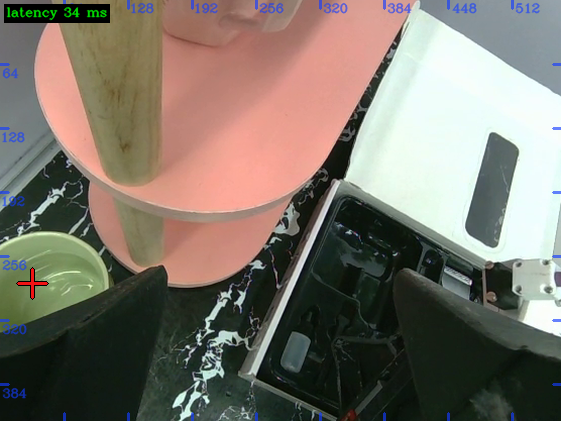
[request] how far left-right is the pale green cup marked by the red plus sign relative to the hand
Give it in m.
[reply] left: 0.210
